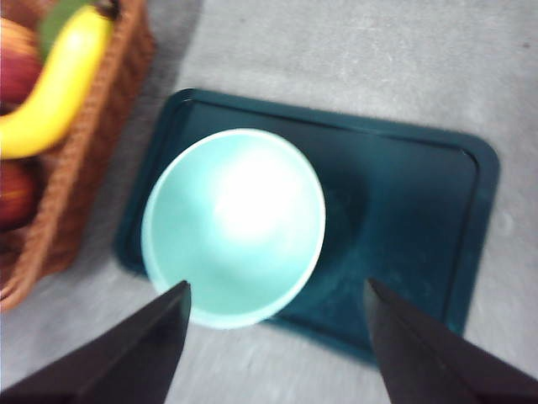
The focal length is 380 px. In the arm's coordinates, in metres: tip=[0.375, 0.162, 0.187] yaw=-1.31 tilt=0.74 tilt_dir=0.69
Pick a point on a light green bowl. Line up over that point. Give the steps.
Light green bowl: pixel (234, 220)
Going straight down, the gripper lands at: (352, 305)
Offset right in the image ≈ -0.087 m
Offset up in the image ≈ 0.063 m
Image right, in the arm's axes = (cos(yaw), sin(yaw)) = (cos(-1.31), sin(-1.31)) = (0.258, -0.966)
Image up, in the arm's axes = (-sin(yaw), cos(yaw)) = (0.966, 0.258)
Move = offset right × image right + offset up × image up = -0.087 × (0.258, -0.966) + 0.063 × (0.966, 0.258) = (0.038, 0.100) m
New position = tip + move = (0.375, 0.162) + (0.038, 0.100) = (0.413, 0.262) m
Length of the move = √(0.038² + 0.100²) = 0.107 m
Lined up before moving (within 0.02 m)? 0.107 ≥ 0.02, so no
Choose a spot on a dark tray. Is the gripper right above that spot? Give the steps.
Dark tray: pixel (409, 189)
Going straight down, the gripper lands at: (352, 305)
Offset right in the image ≈ 0.043 m
Offset up in the image ≈ 0.077 m
Image right, in the arm's axes = (cos(yaw), sin(yaw)) = (cos(-1.31), sin(-1.31)) = (0.258, -0.966)
Image up, in the arm's axes = (-sin(yaw), cos(yaw)) = (0.966, 0.258)
Move = offset right × image right + offset up × image up = 0.043 × (0.258, -0.966) + 0.077 × (0.966, 0.258) = (0.085, -0.022) m
New position = tip + move = (0.375, 0.162) + (0.085, -0.022) = (0.460, 0.140) m
Length of the move = √(0.085² + (-0.022)²) = 0.088 m
Lined up (within 0.02 m)? 0.088 ≥ 0.02, so no
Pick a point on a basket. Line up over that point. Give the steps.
Basket: pixel (42, 248)
Going straight down, the gripper lands at: (352, 305)
Offset right in the image ≈ -0.208 m
Offset up in the image ≈ 0.037 m
Image right, in the arm's axes = (cos(yaw), sin(yaw)) = (cos(-1.31), sin(-1.31)) = (0.258, -0.966)
Image up, in the arm's axes = (-sin(yaw), cos(yaw)) = (0.966, 0.258)
Move = offset right × image right + offset up × image up = -0.208 × (0.258, -0.966) + 0.037 × (0.966, 0.258) = (-0.018, 0.210) m
New position = tip + move = (0.375, 0.162) + (-0.018, 0.210) = (0.357, 0.372) m
Length of the move = √((-0.018)² + 0.210²) = 0.211 m
Lined up before moving (within 0.02 m)? 0.211 ≥ 0.02, so no
